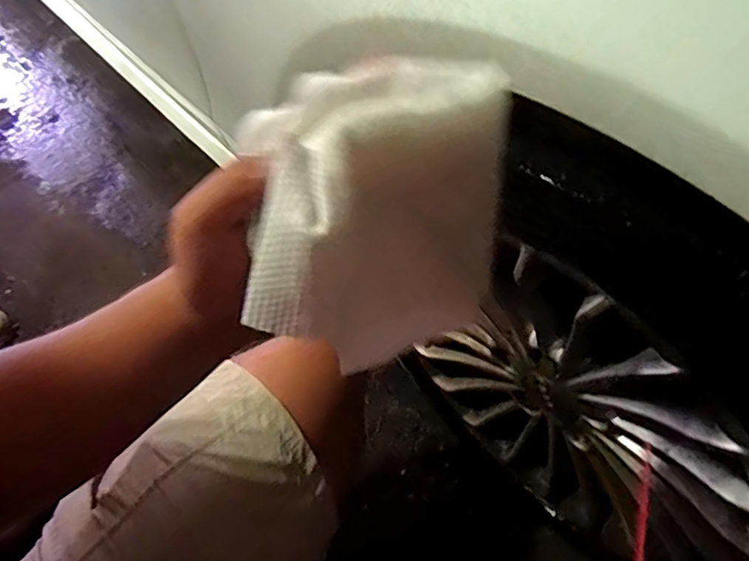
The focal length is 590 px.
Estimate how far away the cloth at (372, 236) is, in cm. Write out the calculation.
Endpoints: (376, 59), (376, 367)
Real span ≈ 16.7 cm
Span in pixels = 367 − 59 = 308 px
Distance = focal length × real span ÷ span in pixels = 590 × 16.7 ÷ 308 = 32.0 cm
